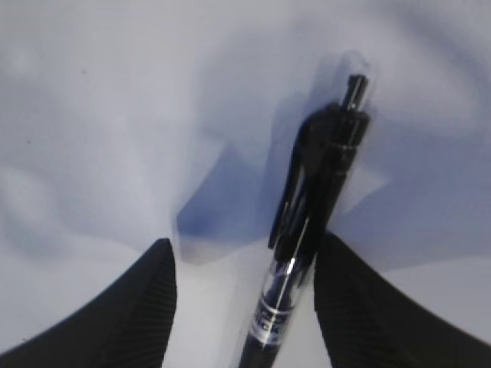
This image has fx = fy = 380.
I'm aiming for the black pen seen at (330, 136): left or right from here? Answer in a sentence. With the gripper as reference, the black pen sits to the right.
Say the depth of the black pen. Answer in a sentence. The range from the camera to the black pen is 3.7 inches.
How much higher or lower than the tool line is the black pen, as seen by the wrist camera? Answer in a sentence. The up/down offset of the black pen from the tool axis, in the gripper frame, is 1.6 inches up.
